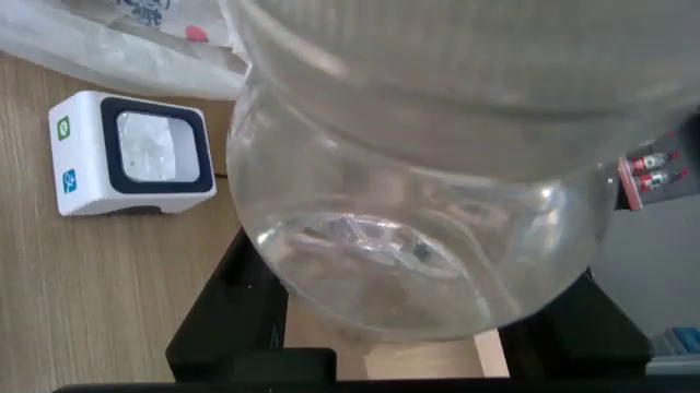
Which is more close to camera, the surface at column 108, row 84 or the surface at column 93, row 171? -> the surface at column 93, row 171
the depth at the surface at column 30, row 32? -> 27.3 cm
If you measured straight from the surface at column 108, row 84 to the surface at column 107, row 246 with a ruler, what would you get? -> 15.3 cm
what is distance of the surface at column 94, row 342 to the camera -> 29.0 cm
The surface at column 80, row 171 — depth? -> 27.8 cm
